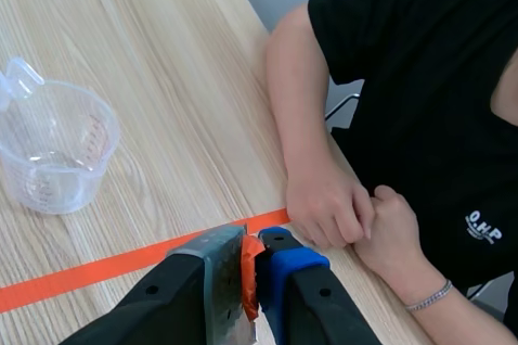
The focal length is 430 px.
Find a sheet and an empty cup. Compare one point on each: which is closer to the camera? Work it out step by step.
Sheet: pixel (250, 278), depth ≈ 12.3 cm
Empty cup: pixel (49, 142), depth ≈ 39.4 cm
Compare the depths: 12.3 < 39.4
Closer: sheet
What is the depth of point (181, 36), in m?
0.57
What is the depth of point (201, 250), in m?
0.11
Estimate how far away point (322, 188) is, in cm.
49.1
